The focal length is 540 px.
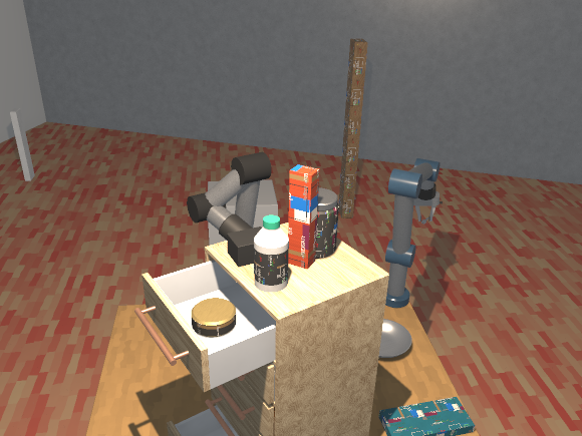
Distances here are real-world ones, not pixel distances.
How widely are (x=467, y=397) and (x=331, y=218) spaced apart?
5.283ft

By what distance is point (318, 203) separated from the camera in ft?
3.434

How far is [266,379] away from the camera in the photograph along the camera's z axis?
1.004 m

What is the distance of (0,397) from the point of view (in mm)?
2285

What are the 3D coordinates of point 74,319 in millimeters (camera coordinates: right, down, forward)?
(-1061, 500, 2736)

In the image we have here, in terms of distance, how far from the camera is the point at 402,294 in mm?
1824

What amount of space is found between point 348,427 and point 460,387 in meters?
1.340

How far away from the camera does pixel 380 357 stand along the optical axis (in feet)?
5.151

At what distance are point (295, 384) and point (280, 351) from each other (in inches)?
4.11

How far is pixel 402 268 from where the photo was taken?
176.5 cm

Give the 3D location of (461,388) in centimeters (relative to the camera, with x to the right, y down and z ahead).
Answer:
(74.6, 74.8, 235.1)

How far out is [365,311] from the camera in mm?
1059

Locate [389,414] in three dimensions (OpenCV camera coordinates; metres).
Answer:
(0.253, 0.503, 1.380)

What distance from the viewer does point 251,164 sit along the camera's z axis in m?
1.315

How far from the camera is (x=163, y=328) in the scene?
1030 millimetres

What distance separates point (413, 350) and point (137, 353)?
0.817m

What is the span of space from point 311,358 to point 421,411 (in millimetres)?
529
